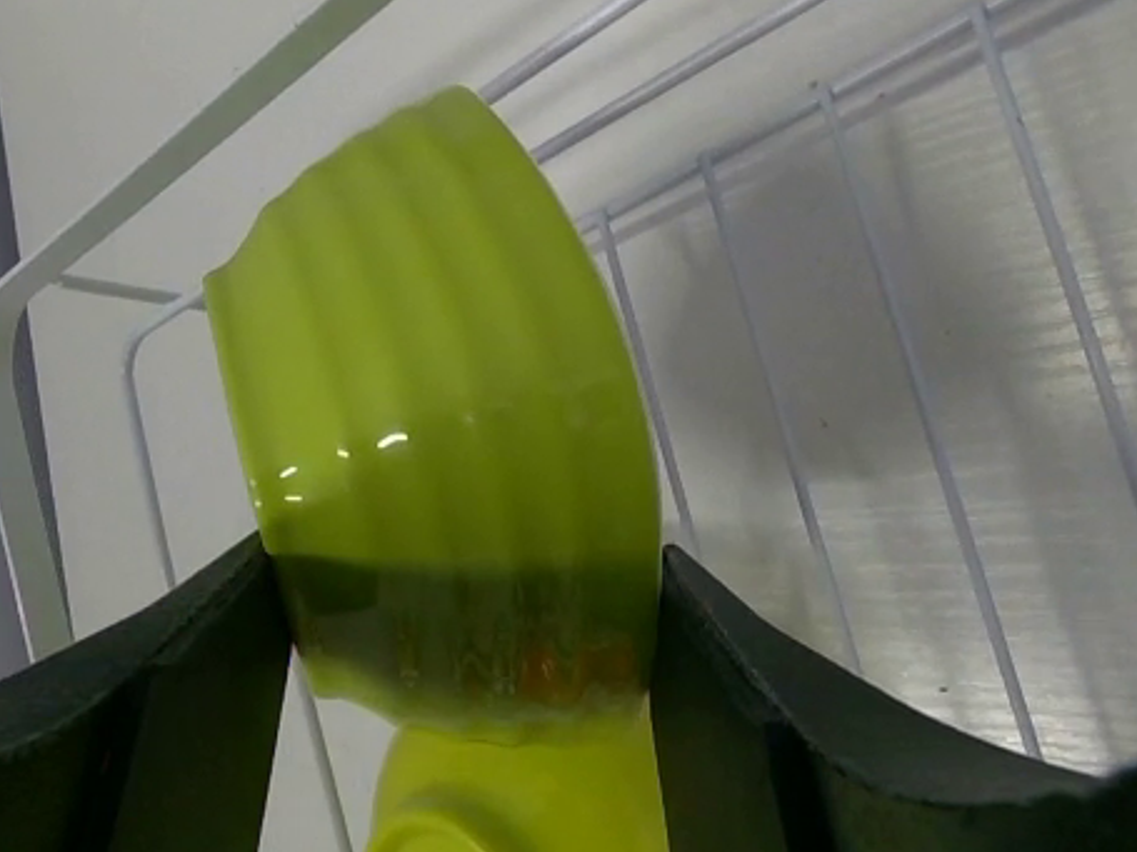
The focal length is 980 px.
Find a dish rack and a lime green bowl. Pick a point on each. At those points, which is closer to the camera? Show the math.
Dish rack: pixel (963, 298), depth ~ 20.6 cm
Lime green bowl: pixel (426, 363), depth ~ 11.9 cm
Compare the depths: 11.9 < 20.6
Answer: lime green bowl
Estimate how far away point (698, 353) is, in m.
0.245
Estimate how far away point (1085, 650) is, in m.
0.197
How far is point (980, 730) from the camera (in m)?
0.211
